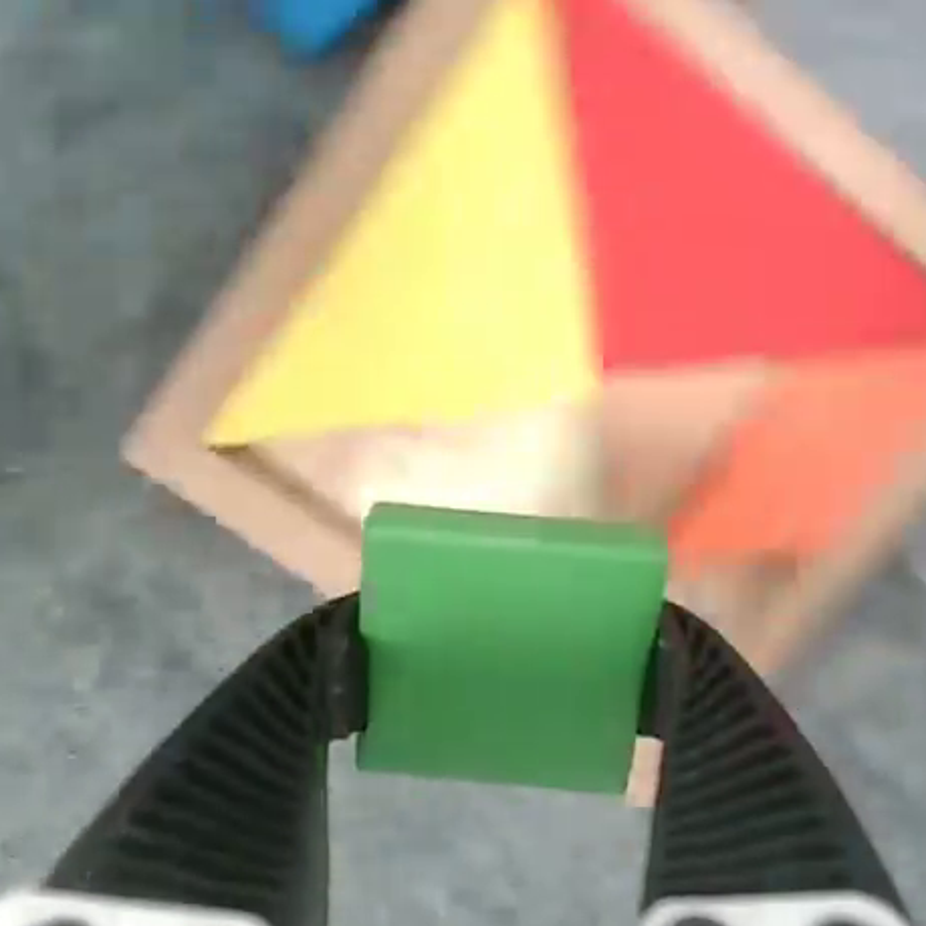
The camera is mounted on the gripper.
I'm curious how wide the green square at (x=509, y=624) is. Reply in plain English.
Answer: About 1.4 inches across.
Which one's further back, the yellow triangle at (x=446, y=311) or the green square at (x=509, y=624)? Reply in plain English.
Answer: The yellow triangle is the more distant one.
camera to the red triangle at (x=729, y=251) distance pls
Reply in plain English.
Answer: The camera is 6.4 inches from the red triangle at (x=729, y=251).
